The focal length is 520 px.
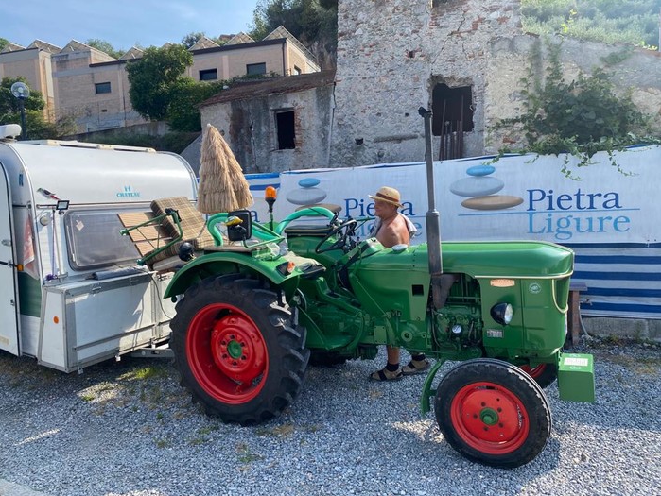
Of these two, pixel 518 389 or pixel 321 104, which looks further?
pixel 321 104

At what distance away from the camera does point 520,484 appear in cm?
300

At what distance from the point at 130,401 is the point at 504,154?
16.0 feet

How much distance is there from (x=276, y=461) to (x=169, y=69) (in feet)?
81.7

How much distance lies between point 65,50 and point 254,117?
91.9 feet

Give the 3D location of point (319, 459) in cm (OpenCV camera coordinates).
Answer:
(-7, 135, 334)

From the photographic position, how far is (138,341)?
4780 mm

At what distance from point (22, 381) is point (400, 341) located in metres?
3.59

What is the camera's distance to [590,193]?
5772 millimetres

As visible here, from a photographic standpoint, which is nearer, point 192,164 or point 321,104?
point 321,104

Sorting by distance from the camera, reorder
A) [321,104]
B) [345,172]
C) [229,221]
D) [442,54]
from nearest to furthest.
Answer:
[229,221], [345,172], [442,54], [321,104]

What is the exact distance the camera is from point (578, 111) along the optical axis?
7378mm

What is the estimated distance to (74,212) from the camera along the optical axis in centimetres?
466

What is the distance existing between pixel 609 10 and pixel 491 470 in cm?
3749

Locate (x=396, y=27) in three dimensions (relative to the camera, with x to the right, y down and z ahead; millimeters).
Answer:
(1530, -5095, 12080)

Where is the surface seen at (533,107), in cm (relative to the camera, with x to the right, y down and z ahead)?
(313, -217, 805)

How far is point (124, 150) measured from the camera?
5478mm

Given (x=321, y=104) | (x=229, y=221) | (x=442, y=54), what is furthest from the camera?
(x=321, y=104)

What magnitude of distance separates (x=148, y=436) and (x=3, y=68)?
39.9 m

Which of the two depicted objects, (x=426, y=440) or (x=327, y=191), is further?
(x=327, y=191)

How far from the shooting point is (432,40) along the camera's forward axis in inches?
465

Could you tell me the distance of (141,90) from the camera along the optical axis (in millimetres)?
25054

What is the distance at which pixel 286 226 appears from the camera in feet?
14.5
